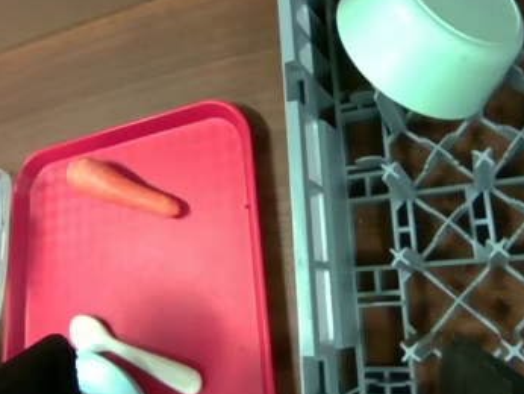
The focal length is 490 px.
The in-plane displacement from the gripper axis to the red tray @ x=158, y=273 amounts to 9 centimeters to the left and 20 centimeters down.
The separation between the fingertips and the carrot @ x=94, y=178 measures 41 centimeters.
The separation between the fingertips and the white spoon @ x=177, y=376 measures 36 centimeters.
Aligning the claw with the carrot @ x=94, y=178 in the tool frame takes 16 centimeters to the left and 12 centimeters down.
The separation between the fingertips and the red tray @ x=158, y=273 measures 38 centimeters.
